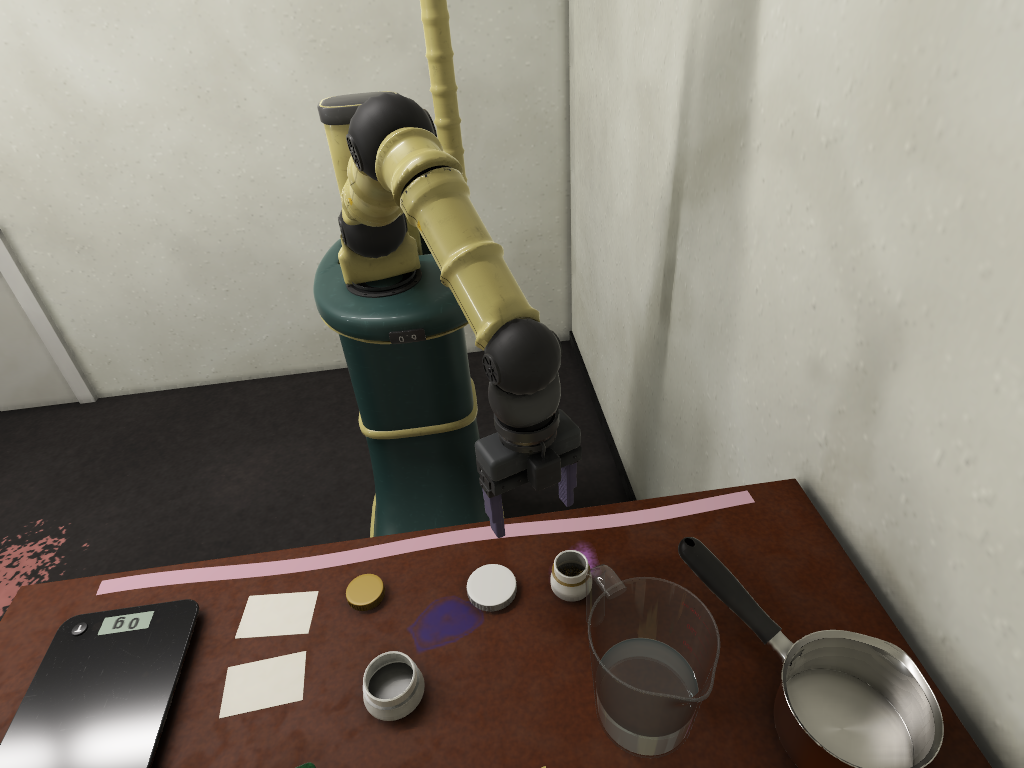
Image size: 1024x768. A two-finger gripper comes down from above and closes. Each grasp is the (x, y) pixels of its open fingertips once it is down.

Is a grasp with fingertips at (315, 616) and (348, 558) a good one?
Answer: No

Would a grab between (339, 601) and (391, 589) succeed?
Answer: Yes

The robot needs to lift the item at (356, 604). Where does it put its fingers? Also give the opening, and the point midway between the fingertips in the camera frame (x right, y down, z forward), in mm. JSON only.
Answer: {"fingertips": [[337, 605], [393, 582]], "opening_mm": 72, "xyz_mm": [-186, 267, 808]}

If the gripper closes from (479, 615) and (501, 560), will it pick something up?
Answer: Yes

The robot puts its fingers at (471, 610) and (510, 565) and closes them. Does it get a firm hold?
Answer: Yes

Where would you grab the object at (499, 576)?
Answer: [[457, 593], [525, 582]]

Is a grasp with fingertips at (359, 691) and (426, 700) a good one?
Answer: Yes

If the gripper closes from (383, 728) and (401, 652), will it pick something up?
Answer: Yes

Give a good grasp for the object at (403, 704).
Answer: [[356, 707], [429, 672]]

